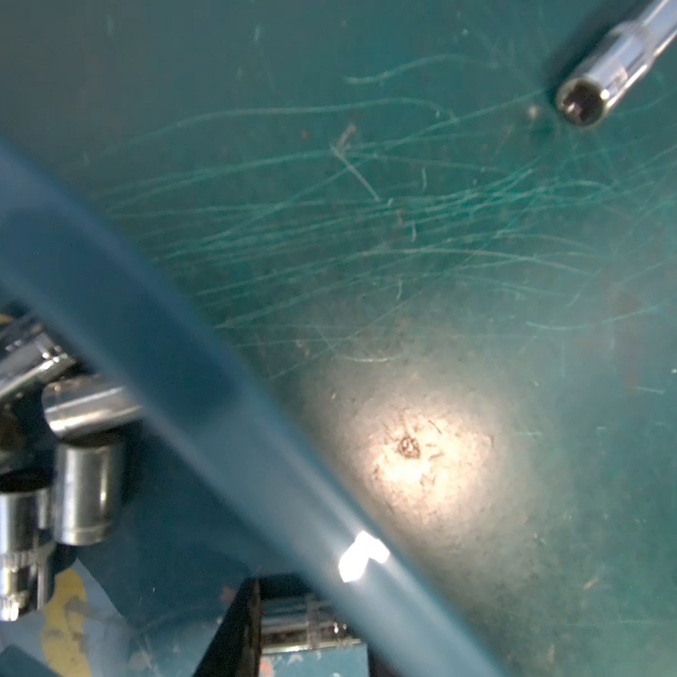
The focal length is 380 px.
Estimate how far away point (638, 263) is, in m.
0.097
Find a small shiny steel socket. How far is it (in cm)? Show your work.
Pixel: (630, 48)
Edge pixels: (604, 37), (645, 74)
Size in pixels = √((645 − 604)² + (74 − 37)²) = 55 px
Real size ≈ 1.2 cm
Distance from the camera = focal length × real size / size in pixels = 380 × 1.2 / 55 = 8.3 cm
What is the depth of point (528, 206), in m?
0.090
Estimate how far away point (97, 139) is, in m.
0.073
